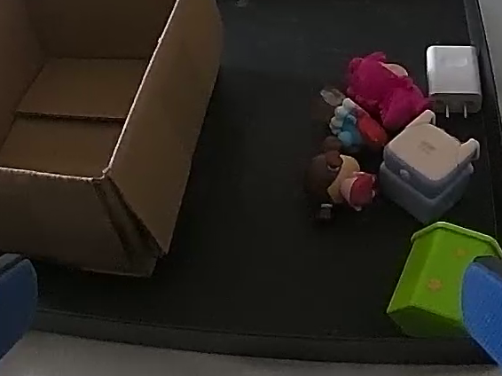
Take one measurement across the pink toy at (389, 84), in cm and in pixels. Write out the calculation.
Actual size ≈ 3.5 cm
Edges: (367, 110), (403, 69)
Apparent size = √((403 − 367)² + (110 − 69)²) = 55 px
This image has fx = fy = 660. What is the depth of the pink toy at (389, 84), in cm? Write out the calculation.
Depth = focal length × actual size / apparent size = 660 × 3.5 / 55 = 42.0 cm
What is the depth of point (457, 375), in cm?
29.9
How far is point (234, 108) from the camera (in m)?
0.458
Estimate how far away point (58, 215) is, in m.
0.327
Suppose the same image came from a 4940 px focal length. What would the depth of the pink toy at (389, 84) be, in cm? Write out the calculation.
Depth = focal length × actual size / apparent size = 4940 × 3.5 / 55 = 314.4 cm
